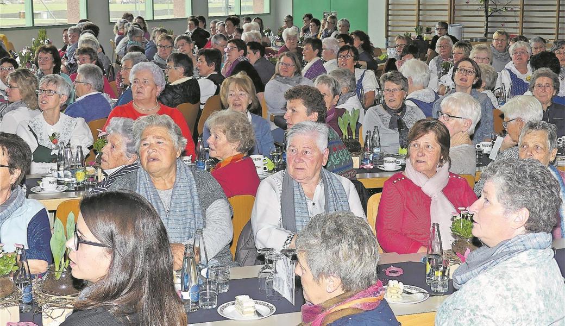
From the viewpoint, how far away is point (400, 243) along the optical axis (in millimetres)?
3811

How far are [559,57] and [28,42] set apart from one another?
11845mm

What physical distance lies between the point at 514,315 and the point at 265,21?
21.5 meters

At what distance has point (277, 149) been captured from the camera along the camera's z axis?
5.83m

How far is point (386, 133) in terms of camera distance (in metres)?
6.16

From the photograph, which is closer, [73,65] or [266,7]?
[73,65]

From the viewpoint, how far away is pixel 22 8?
1578cm

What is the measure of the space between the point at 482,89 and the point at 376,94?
186 centimetres

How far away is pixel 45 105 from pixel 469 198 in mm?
3540

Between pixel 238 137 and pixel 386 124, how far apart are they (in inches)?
83.4

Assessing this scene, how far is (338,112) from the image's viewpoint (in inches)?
259

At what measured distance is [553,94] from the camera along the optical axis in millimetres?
6684

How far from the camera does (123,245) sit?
6.59 ft

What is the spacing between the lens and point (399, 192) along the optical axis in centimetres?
393

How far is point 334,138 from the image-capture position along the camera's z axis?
466cm

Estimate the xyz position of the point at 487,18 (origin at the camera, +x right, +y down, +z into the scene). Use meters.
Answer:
(5.37, -3.79, 17.56)

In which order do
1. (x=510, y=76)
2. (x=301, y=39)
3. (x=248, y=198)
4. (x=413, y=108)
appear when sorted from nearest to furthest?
(x=248, y=198) < (x=413, y=108) < (x=510, y=76) < (x=301, y=39)

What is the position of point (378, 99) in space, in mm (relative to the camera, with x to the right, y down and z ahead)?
(1273, -835, 8852)

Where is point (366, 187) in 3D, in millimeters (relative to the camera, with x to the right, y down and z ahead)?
(671, 196, 5328)

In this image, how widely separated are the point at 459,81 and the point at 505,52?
14.9ft

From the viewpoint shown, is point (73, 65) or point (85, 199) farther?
point (73, 65)

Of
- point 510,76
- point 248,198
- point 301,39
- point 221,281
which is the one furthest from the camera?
point 301,39

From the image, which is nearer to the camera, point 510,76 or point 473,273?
point 473,273
